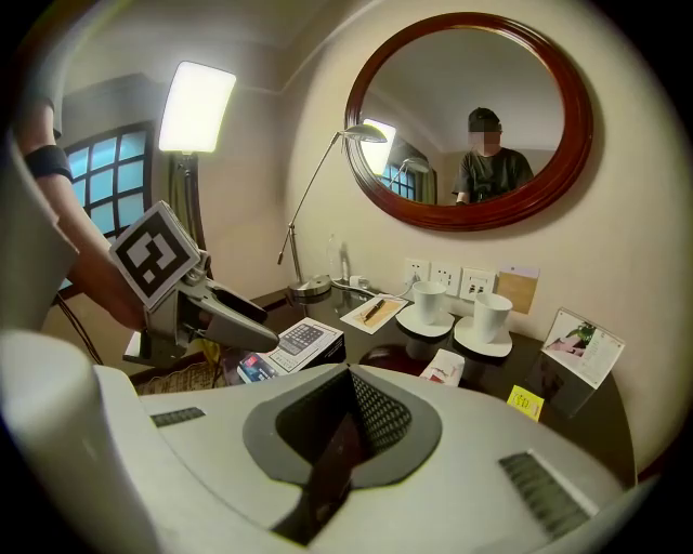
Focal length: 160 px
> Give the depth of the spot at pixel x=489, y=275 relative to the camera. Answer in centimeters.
34.5 cm
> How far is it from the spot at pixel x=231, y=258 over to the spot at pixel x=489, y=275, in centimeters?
132.5 cm
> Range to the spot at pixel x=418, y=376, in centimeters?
25.7 cm
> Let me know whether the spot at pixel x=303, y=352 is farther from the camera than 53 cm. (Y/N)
N
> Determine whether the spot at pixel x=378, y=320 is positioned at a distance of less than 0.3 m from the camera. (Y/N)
N
